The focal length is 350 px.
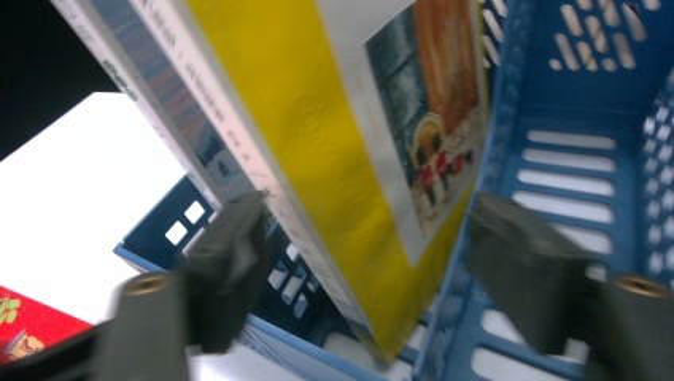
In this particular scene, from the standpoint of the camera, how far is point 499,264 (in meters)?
0.082

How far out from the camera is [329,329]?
225 millimetres

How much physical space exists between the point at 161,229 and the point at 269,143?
0.127m

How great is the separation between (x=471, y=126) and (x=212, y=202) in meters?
0.169

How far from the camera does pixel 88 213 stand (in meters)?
0.367

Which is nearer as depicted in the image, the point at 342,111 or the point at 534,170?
the point at 342,111

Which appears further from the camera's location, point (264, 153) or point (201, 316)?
point (264, 153)

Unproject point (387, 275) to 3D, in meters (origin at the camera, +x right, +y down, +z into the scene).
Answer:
(0.026, 0.043, 0.176)

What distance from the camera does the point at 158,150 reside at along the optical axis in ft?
1.368

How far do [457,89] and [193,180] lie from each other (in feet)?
0.535

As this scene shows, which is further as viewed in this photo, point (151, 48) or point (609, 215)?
point (609, 215)

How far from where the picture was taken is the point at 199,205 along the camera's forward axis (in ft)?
0.772

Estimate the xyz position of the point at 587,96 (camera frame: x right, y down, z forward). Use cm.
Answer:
(19.1, -7.3, 26.0)

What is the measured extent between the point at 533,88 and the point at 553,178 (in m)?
0.075

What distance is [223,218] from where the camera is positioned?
8.6 cm

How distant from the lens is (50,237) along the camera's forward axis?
35.5cm

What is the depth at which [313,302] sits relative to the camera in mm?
225

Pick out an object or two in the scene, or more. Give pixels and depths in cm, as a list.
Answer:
- yellow book (318, 159): 12.9 cm
